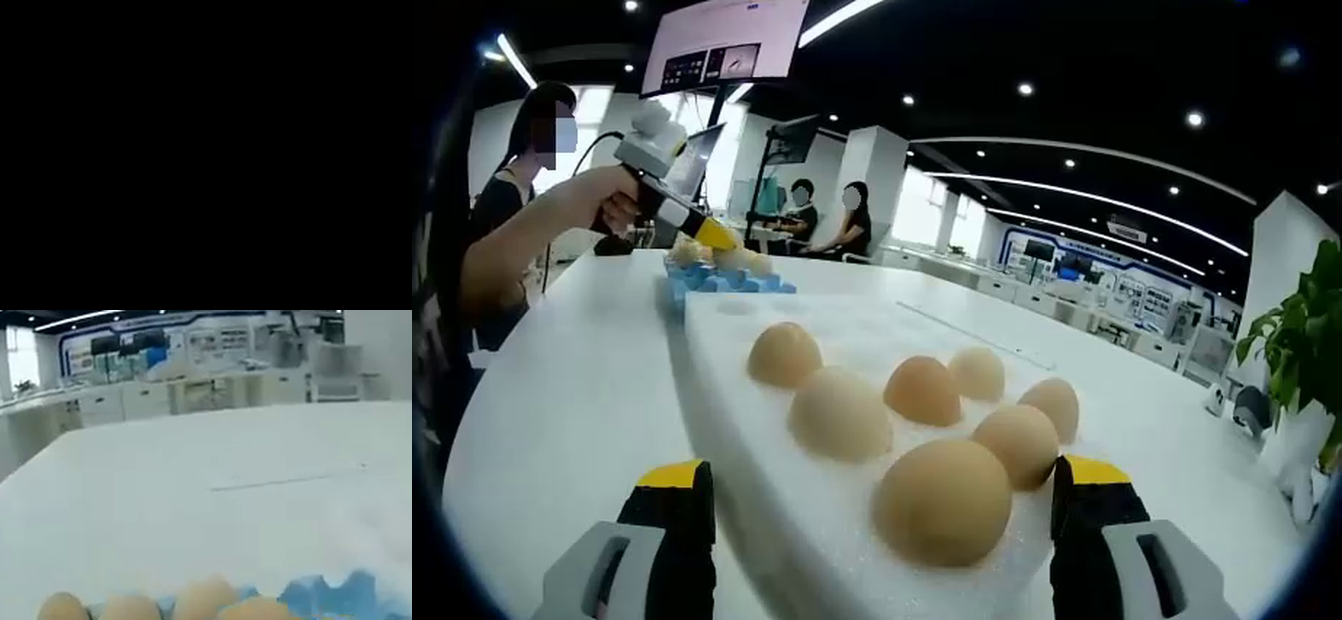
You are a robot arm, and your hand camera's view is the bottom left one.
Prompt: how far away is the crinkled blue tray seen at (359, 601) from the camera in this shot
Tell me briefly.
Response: 0.17 m, roughly.

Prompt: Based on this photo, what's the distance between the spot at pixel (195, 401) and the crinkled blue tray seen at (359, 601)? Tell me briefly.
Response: They're about 2.78 m apart.

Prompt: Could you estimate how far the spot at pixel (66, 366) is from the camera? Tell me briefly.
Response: It's about 5.62 m away.

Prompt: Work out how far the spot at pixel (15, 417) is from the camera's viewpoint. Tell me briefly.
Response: Depth: 2.63 m.

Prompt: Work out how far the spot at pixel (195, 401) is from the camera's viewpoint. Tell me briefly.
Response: I'd estimate 2.86 m.

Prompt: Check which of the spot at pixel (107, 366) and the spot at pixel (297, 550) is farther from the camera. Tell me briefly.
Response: That's the spot at pixel (107, 366).

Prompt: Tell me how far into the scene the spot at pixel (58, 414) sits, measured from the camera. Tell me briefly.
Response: Around 2.83 m.

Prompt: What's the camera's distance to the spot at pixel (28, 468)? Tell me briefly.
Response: Depth: 0.65 m.

